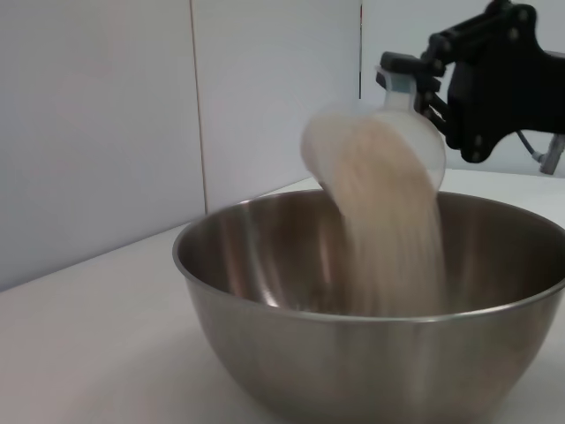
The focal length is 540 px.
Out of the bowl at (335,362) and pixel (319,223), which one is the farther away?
Pixel (319,223).
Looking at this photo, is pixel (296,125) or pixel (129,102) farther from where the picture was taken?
Pixel (296,125).
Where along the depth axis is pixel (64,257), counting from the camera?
53.0 centimeters.
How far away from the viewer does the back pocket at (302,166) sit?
Not in frame.
